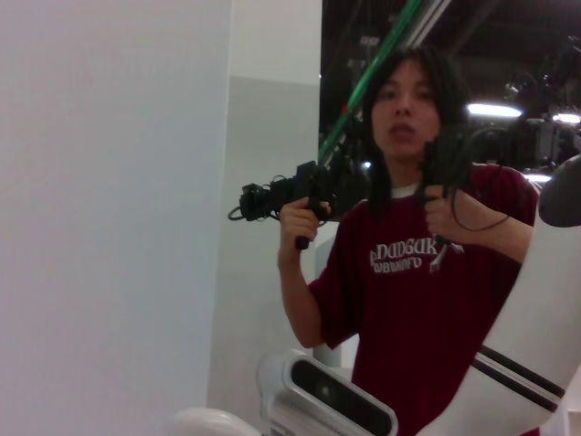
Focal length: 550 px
Of pixel (92, 381) and the red shirt @ (413, 283), the lower depth value goes to pixel (92, 381).
Of pixel (418, 224) and pixel (125, 188), the lower depth value goes to pixel (125, 188).
Of pixel (27, 114) and pixel (342, 302), the lower depth value goes to pixel (27, 114).
The camera sees pixel (170, 264) at a depth of 78.9 cm.
Pixel (21, 62) is at a depth of 83.1 cm.
